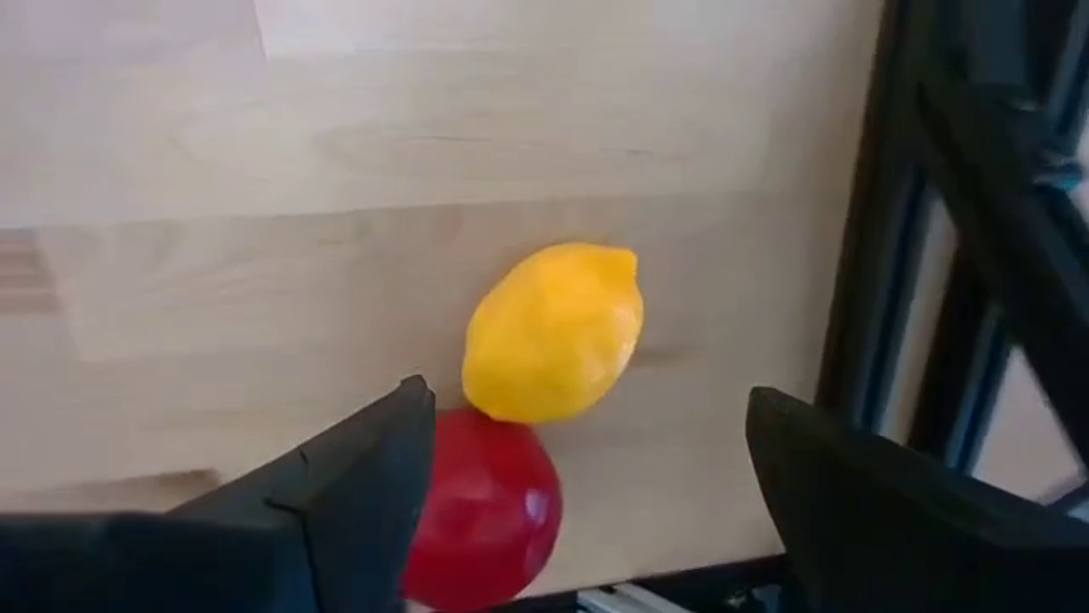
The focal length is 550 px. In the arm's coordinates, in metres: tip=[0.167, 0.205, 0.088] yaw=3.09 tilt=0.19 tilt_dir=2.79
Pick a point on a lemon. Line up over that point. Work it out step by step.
Lemon: at (553, 332)
Where the gripper would land: (543, 283)
Error right in the picture ≈ 0.002 m
Error up in the picture ≈ -0.012 m
Picture right, in the arm's axes = (cos(yaw), sin(yaw)) = (cos(3.09), sin(3.09)) = (-0.999, 0.052)
Picture up, in the arm's axes = (-sin(yaw), cos(yaw)) = (-0.052, -0.999)
Move = error right * picture right + error up * picture up = 0.002 * (-0.999, 0.052) + (-0.012) * (-0.052, -0.999) = (-0.001, 0.012) m
New position = tip + move = (0.167, 0.205) + (-0.001, 0.012) = (0.166, 0.217) m
Length of the move = sqrt((-0.001)^2 + 0.012^2) = 0.012 m
Lined up to begin with (within 0.02 m)? 0.012 < 0.02, so yes
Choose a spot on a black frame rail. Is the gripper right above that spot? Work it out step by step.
Black frame rail: at (860, 256)
Where the gripper would land: (543, 283)
Error right in the picture ≈ 0.128 m
Error up in the picture ≈ -0.004 m
Picture right, in the arm's axes = (cos(yaw), sin(yaw)) = (cos(3.09), sin(3.09)) = (-0.999, 0.052)
Picture up, in the arm's axes = (-sin(yaw), cos(yaw)) = (-0.052, -0.999)
Move = error right * picture right + error up * picture up = 0.128 * (-0.999, 0.052) + (-0.004) * (-0.052, -0.999) = (-0.128, 0.011) m
New position = tip + move = (0.167, 0.205) + (-0.128, 0.011) = (0.039, 0.216) m
Length of the move = sqrt((-0.128)^2 + 0.011^2) = 0.128 m
Lined up (within 0.02 m)? 0.128 >= 0.02, so no
